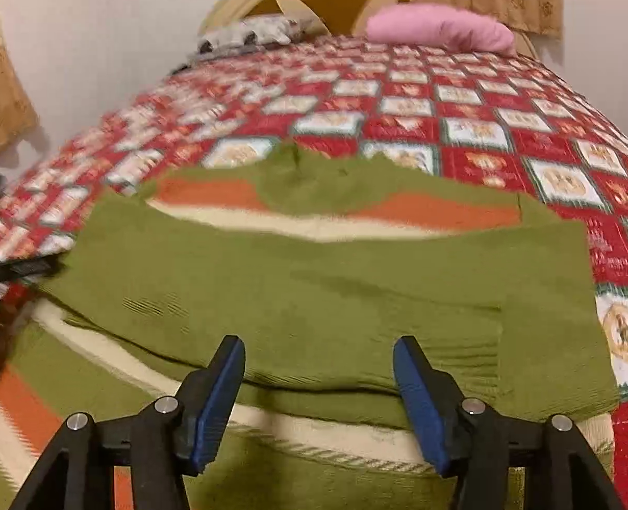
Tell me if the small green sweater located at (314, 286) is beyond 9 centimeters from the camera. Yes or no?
yes
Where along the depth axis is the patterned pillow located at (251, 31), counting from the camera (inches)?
about 45.7 inches
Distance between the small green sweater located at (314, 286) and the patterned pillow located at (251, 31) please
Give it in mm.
about 1443 millimeters
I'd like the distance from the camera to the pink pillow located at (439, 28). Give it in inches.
about 32.8 inches
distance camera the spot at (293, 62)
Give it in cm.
about 83.7 centimeters
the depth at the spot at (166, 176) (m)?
about 0.321 meters
